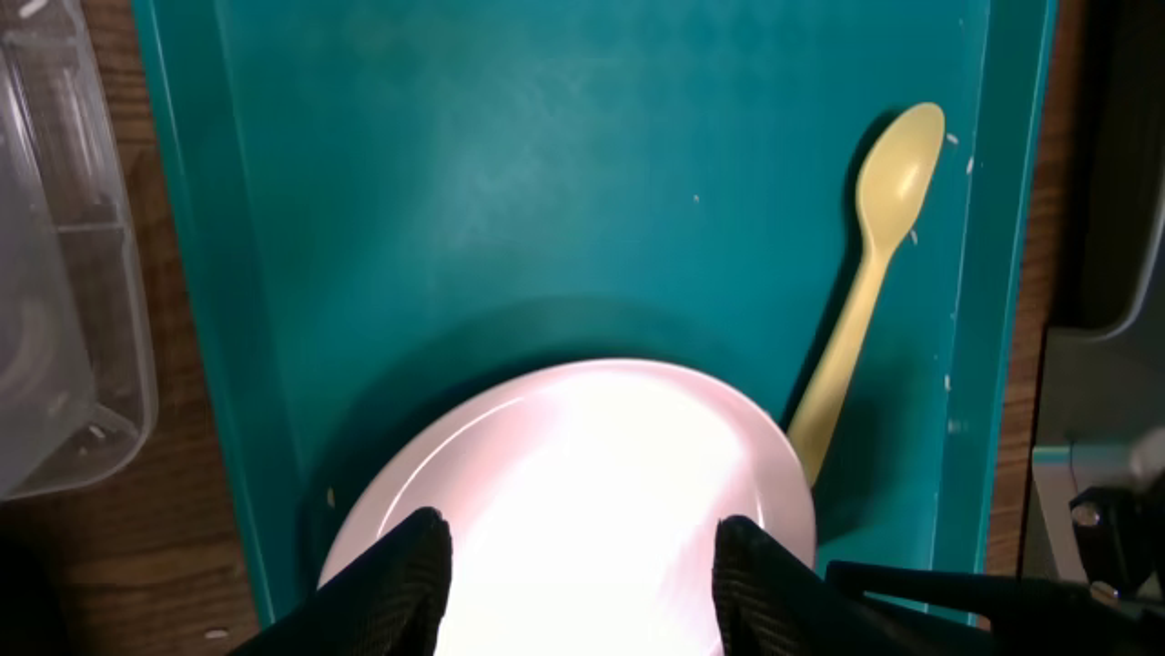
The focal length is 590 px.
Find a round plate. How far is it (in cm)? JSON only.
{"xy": [585, 471], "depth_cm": 21.9}
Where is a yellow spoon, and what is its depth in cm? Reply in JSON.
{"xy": [900, 163], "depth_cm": 21.9}
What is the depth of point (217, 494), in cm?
18.8
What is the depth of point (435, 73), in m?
0.178
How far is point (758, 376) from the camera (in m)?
0.235
